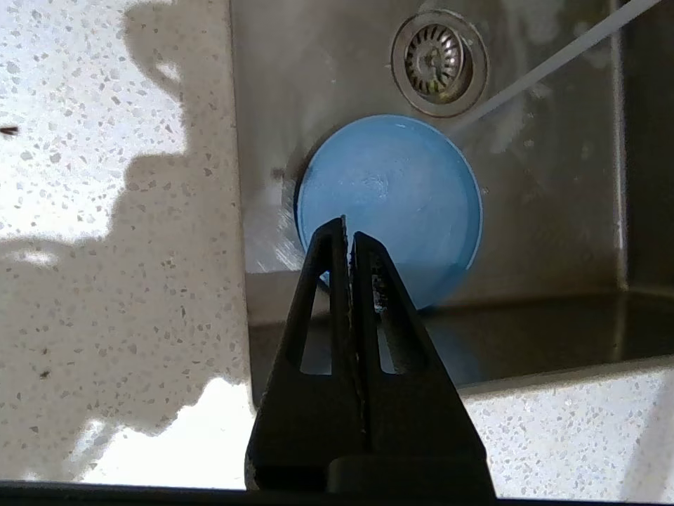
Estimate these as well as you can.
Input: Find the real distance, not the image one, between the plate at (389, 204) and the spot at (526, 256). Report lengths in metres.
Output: 0.182
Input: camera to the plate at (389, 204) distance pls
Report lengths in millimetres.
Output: 478
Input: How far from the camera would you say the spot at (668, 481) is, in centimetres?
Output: 31.5
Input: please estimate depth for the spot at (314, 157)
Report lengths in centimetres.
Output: 45.9
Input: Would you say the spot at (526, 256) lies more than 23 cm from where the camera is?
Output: yes
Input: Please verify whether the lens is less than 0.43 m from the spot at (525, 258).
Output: no
